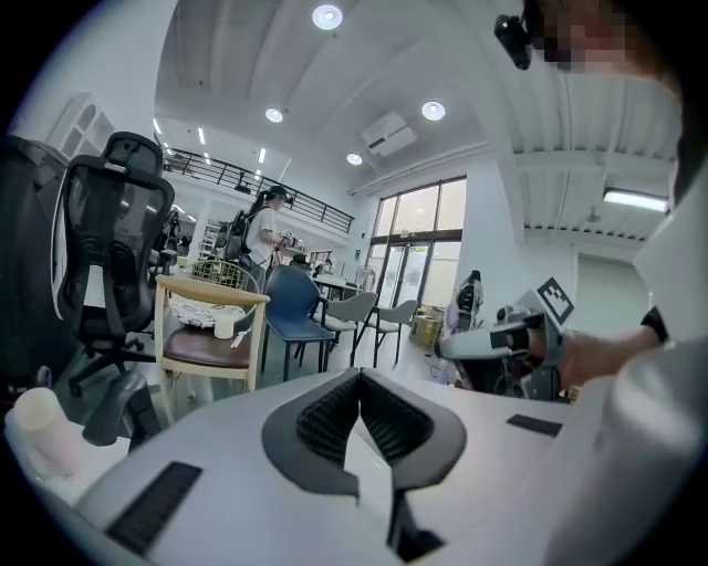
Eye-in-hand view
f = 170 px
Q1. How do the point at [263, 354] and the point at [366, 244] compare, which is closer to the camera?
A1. The point at [263, 354]

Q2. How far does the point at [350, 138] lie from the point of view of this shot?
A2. 4.4 m

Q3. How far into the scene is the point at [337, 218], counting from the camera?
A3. 6.3 m

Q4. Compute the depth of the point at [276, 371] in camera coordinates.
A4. 1.1 m

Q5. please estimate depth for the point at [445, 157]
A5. 3.5 m

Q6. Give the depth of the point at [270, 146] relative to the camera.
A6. 4.2 m

